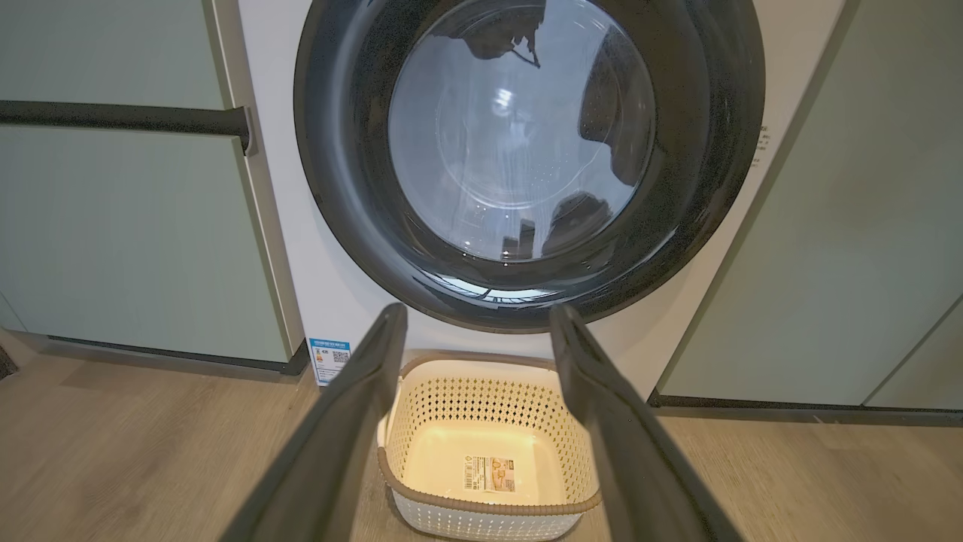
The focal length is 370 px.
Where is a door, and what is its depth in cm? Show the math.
Position in the image: (338, 189)
Opposite edges: (303, 167), (748, 167)
Size in pixels = 748 - 303 = 445 px
Actual size ≈ 46.9 cm
Depth = focal length * actual size / size in pixels = 370 * 46.9 / 445 = 39.0 cm
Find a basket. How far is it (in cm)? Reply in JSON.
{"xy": [481, 519], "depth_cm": 41.9}
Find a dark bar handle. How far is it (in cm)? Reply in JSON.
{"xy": [121, 118], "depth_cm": 41.1}
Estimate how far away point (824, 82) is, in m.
0.360
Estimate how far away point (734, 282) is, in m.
0.502
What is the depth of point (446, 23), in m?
0.365
